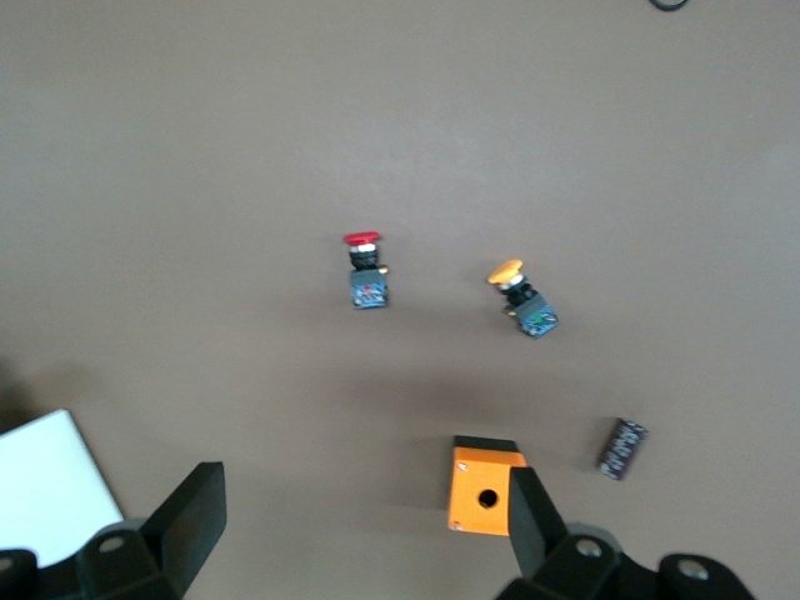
Compared with the jaws, the box @ x=486, y=485 is off to the right.
In the pointing direction, the distance still to close between the jaws and the box @ x=486, y=485 is 310 millimeters.
Pointing the TCP at the box @ x=486, y=485 means moving it in the image down.
